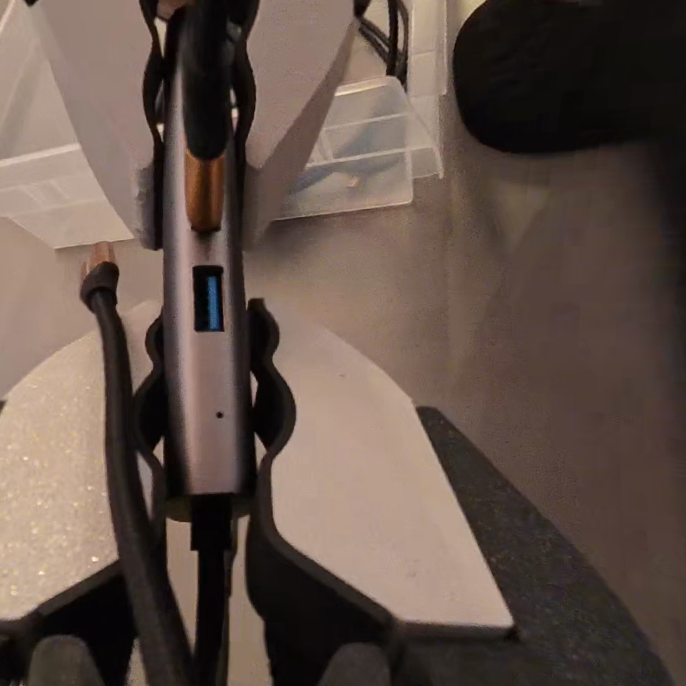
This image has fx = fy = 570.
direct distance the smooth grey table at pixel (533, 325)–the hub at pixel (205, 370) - 24 centimeters
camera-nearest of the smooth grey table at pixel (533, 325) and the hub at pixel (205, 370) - the hub
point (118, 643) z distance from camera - 7 centimeters
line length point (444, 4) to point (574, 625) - 36 centimeters
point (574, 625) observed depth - 7 centimeters
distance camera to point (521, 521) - 8 centimeters
